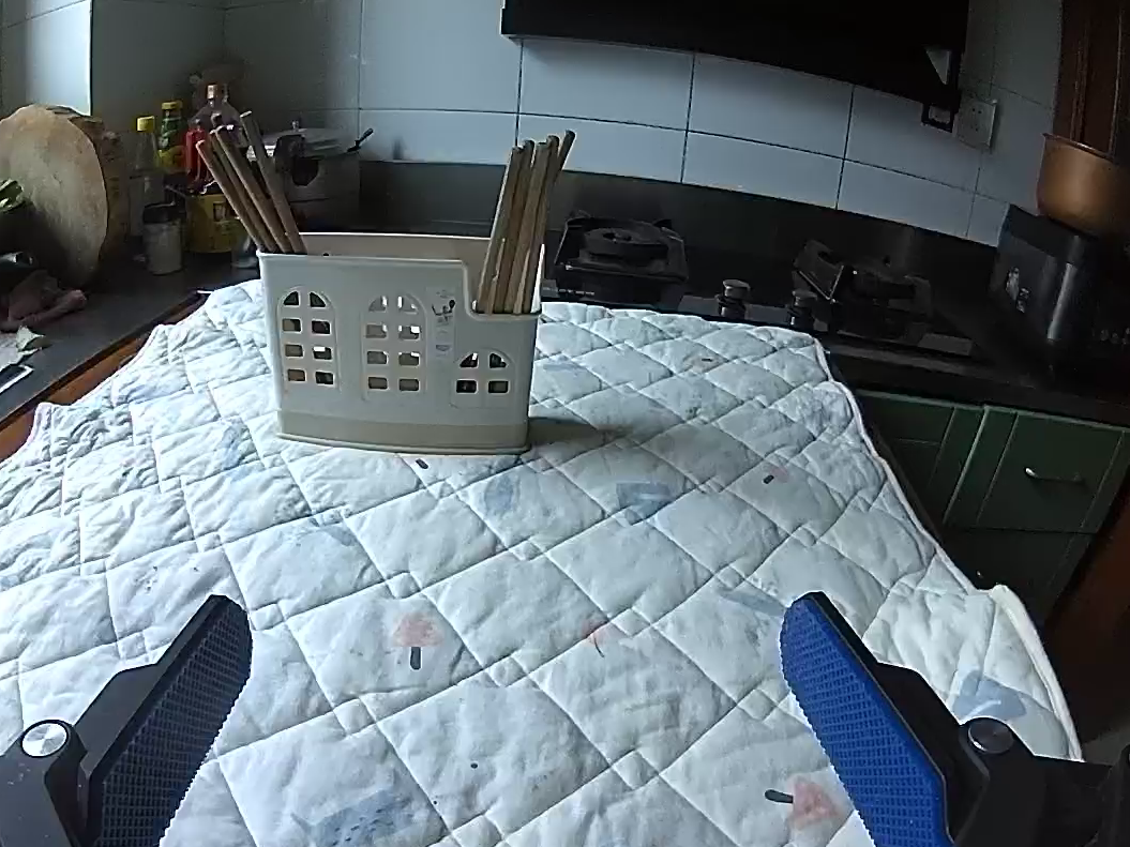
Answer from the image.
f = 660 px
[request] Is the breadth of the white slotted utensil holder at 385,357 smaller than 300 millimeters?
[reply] yes
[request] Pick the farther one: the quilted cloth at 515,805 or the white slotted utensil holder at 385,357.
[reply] white slotted utensil holder
